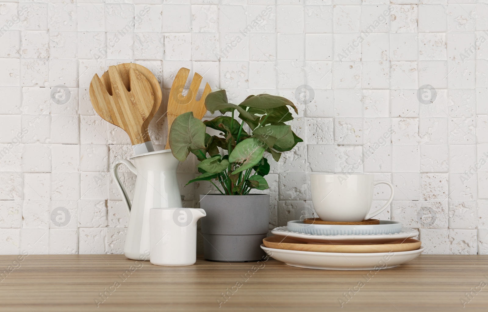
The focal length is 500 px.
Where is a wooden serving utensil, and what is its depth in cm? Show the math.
Pixel: (128, 101)
Edges: (112, 66), (150, 151)
Apparent size = sqrt((150 - 112)^2 + (151 - 66)^2) = 93 px
Real size ≈ 17.3 cm
Distance = focal length * real size / apparent size = 500 * 17.3 / 93 = 93.0 cm
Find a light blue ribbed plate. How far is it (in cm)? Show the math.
Pixel: (345, 229)
Edges: (288, 229), (400, 229)
Apparent size = 400 - 288 = 112 px
Real size ≈ 17.7 cm
Distance = focal length * real size / apparent size = 500 * 17.7 / 112 = 79.0 cm
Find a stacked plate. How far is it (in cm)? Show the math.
Pixel: (343, 245)
Edges: (261, 245), (422, 248)
Apparent size = sqrt((422 - 261)^2 + (248 - 245)^2) = 161 px
Real size ≈ 25.1 cm
Distance = focal length * real size / apparent size = 500 * 25.1 / 161 = 78.0 cm
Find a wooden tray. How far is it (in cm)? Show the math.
Pixel: (341, 247)
Edges: (262, 241), (419, 247)
Apparent size = sqrt((419 - 262)^2 + (247 - 241)^2) = 157 px
Real size ≈ 24.0 cm
Distance = focal length * real size / apparent size = 500 * 24.0 / 157 = 76.4 cm
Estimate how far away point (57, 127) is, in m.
0.970
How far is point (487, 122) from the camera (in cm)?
98.0
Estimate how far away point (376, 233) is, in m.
0.783
